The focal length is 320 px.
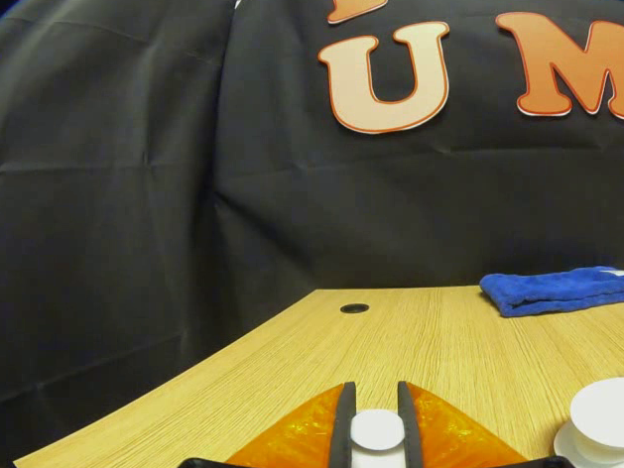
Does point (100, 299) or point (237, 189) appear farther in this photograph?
point (237, 189)

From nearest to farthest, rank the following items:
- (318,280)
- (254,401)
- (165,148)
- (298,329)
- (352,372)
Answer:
(254,401) → (352,372) → (298,329) → (165,148) → (318,280)

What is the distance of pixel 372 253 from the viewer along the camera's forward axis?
2.377 feet

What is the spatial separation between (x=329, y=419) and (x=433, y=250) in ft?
2.032

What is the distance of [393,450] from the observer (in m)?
0.082

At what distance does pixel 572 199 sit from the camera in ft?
1.603

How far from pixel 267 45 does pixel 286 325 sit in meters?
0.851

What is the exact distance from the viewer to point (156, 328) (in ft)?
1.917

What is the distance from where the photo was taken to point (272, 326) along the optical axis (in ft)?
1.819

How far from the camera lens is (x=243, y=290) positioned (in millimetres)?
890

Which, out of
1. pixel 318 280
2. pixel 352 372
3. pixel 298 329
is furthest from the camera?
pixel 318 280

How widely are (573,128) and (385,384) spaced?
2.170 feet

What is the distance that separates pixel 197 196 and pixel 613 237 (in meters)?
0.972

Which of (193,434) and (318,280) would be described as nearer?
(193,434)

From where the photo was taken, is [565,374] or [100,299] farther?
[100,299]

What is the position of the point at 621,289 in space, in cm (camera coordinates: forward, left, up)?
(35.6, -54.5, -10.5)

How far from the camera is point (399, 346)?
417 mm

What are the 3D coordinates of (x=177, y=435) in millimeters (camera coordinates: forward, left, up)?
(227, 143, -212)

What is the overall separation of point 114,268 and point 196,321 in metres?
0.252

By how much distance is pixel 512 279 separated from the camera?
1.722 ft

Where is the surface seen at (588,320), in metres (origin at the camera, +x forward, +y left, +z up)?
(0.342, -0.431, -0.154)

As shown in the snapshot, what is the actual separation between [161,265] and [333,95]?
0.602m

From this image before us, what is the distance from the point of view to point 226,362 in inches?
15.90
